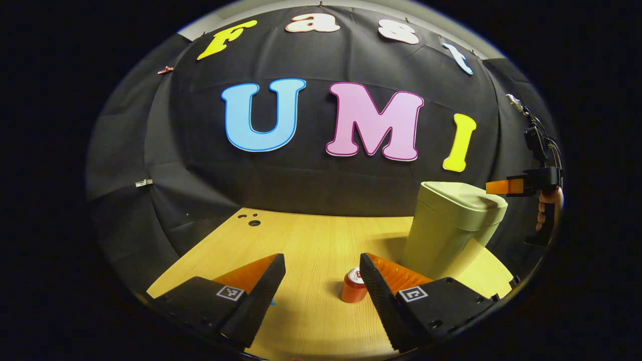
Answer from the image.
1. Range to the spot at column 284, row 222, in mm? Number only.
639
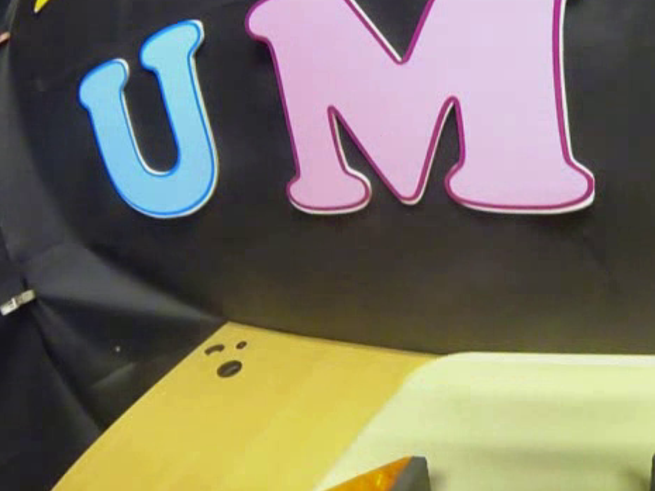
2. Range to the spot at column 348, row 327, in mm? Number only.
714
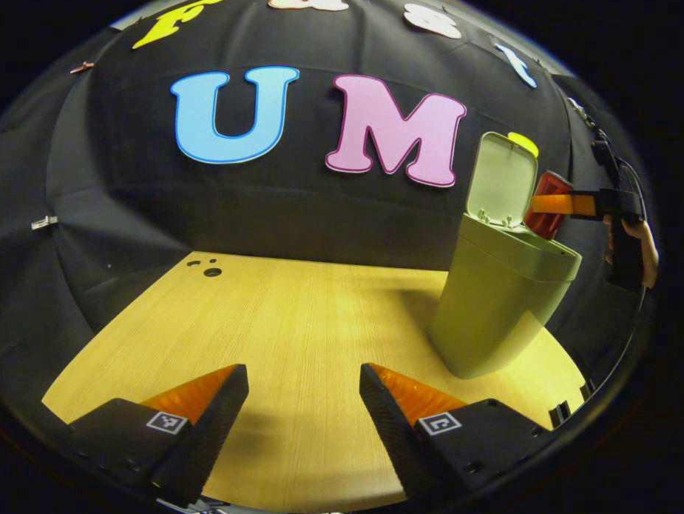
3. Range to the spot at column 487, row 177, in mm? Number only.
369
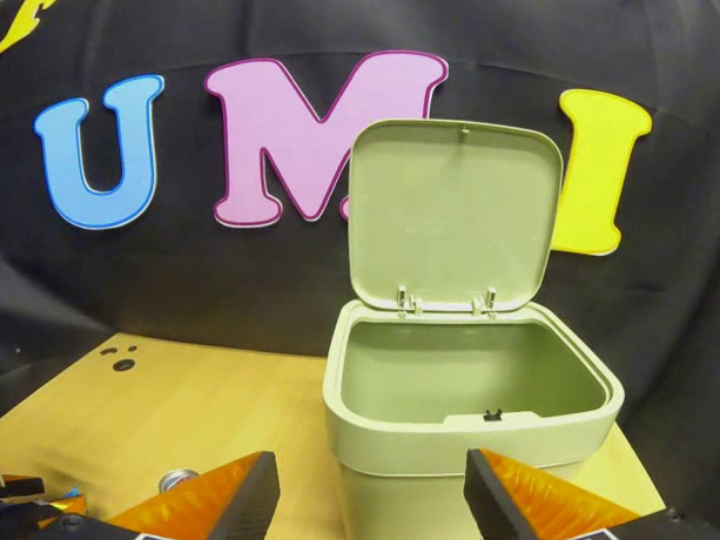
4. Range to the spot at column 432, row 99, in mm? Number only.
466
